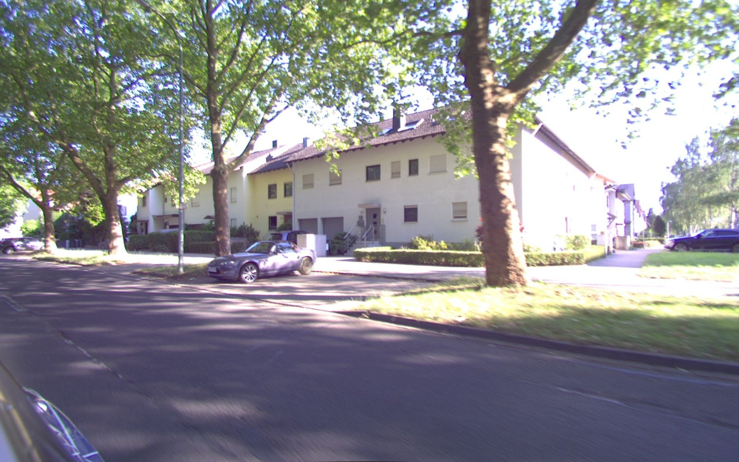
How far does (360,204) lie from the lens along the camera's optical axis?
25319mm

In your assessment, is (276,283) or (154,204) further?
(154,204)

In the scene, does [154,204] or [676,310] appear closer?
[676,310]

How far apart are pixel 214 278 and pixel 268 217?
22338mm

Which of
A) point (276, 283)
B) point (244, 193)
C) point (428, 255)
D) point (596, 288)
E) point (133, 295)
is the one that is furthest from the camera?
point (244, 193)

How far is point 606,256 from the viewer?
20.4m

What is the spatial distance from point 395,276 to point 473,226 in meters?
9.62

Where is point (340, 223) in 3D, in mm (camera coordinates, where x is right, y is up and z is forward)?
(-1602, 382, 26729)

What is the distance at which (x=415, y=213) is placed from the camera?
2286 centimetres

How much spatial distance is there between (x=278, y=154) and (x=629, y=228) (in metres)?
61.0

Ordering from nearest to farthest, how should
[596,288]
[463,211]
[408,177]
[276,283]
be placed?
[596,288] → [276,283] → [463,211] → [408,177]

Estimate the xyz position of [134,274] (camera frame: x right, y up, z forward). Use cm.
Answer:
(-900, -171, 1509)

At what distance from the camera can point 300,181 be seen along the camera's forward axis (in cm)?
2888

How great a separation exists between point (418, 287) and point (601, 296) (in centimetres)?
430

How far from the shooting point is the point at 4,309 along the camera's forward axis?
26.6 feet

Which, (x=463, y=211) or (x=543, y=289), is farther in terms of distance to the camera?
(x=463, y=211)

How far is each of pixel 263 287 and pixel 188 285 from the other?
2.63 metres

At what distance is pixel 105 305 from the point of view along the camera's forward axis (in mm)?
8489

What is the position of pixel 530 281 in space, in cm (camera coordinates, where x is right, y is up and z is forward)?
(332, -100, 764)

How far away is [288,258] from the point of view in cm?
1282

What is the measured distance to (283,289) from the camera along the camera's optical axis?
10471 millimetres

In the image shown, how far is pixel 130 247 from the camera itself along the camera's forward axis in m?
36.7

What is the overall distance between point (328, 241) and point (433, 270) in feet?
32.3
